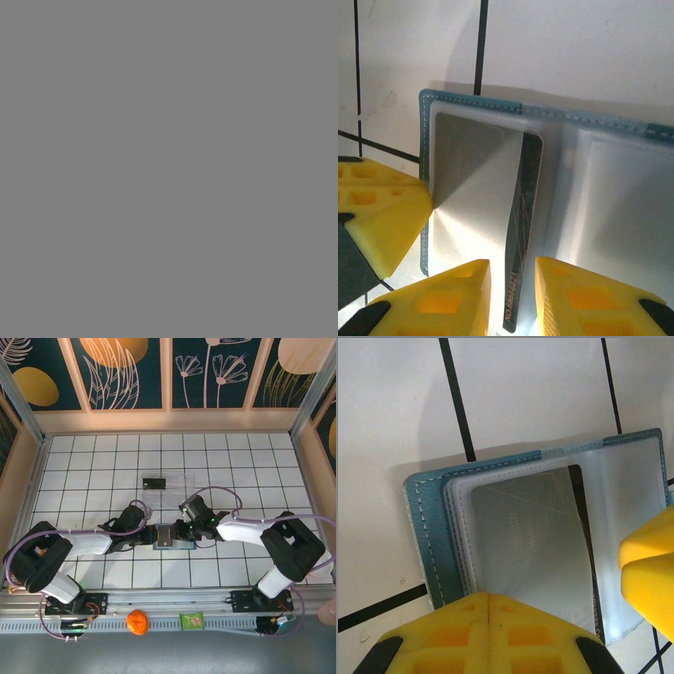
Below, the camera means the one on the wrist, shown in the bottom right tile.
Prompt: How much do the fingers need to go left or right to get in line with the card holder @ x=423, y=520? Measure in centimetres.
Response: left 2.0cm

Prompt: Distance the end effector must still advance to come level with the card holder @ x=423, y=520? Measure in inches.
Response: 0.4in

